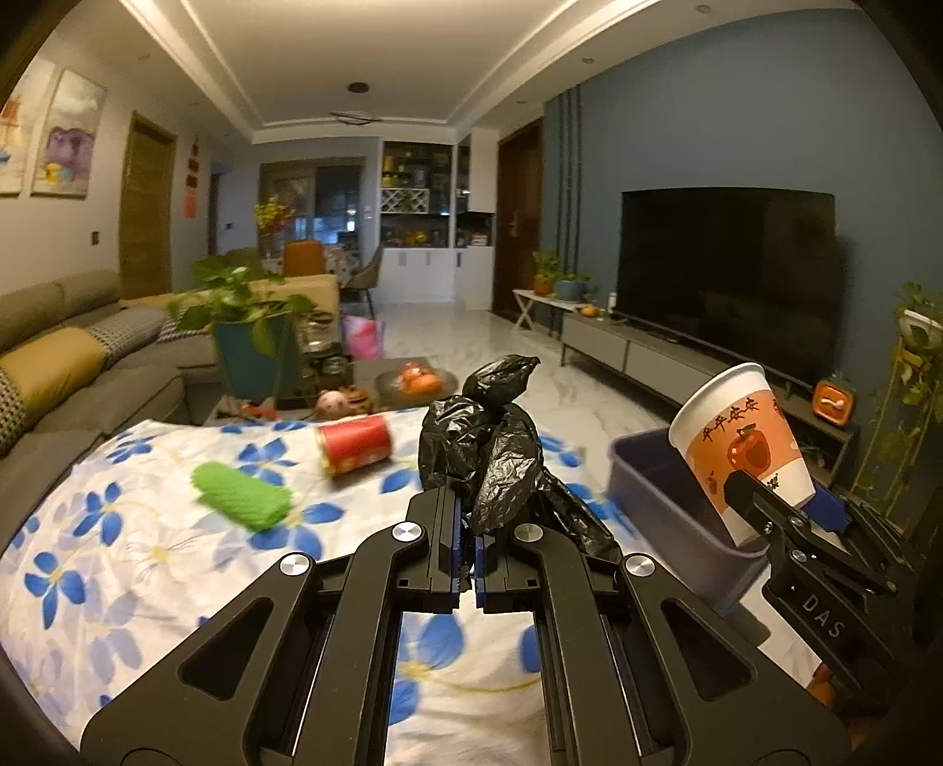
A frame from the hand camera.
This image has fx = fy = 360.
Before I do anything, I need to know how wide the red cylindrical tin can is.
Close to 6.0 centimeters.
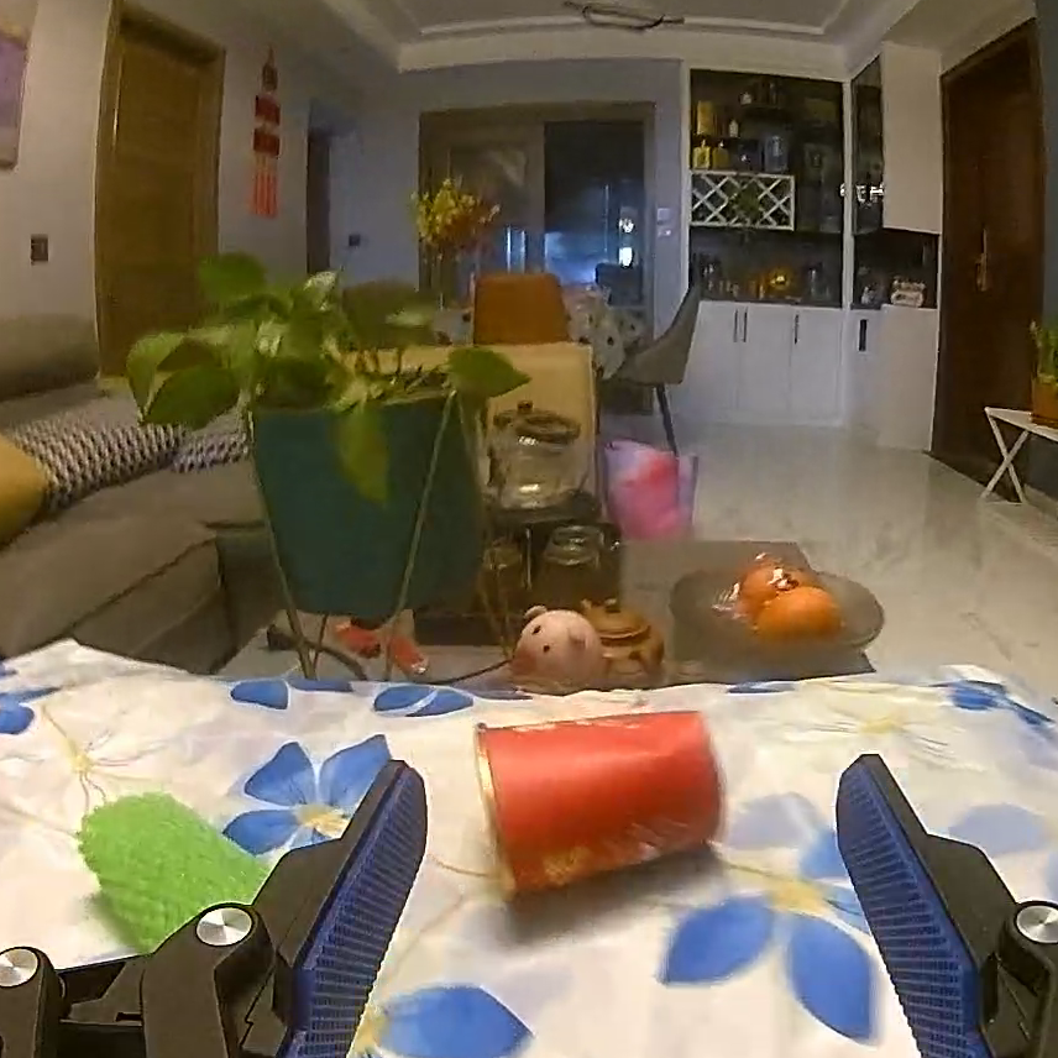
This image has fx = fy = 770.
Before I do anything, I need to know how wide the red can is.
Close to 5.6 centimeters.
